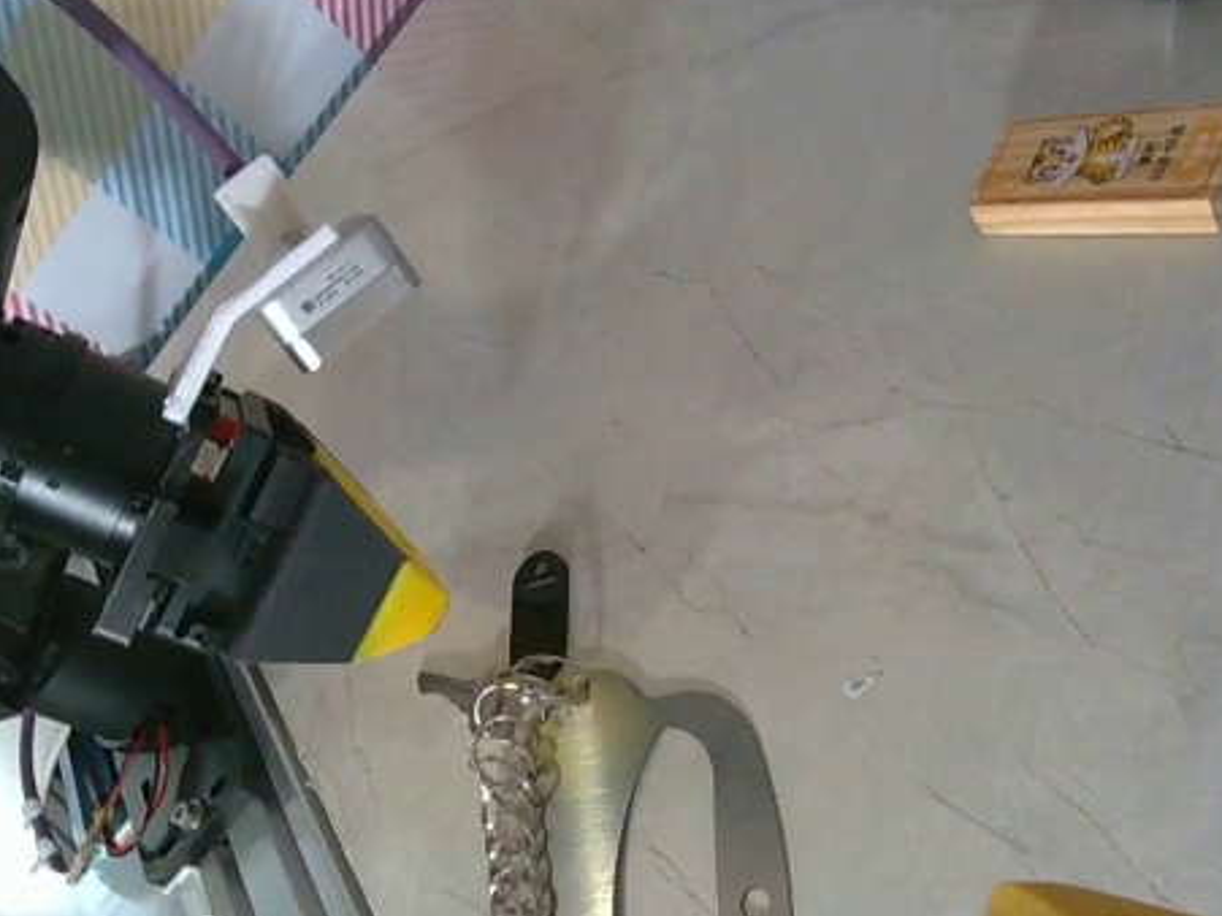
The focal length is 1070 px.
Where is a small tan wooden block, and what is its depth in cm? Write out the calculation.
Location: (1142, 169)
Edge pixels: (1110, 114), (1118, 233)
Apparent size = √((1118 − 1110)² + (233 − 114)²) = 119 px
True size ≈ 3.2 cm
Depth = focal length × true size / apparent size = 1070 × 3.2 / 119 = 28.8 cm
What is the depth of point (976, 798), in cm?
24.5
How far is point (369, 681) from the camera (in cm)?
40.8
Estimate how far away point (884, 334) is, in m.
0.316
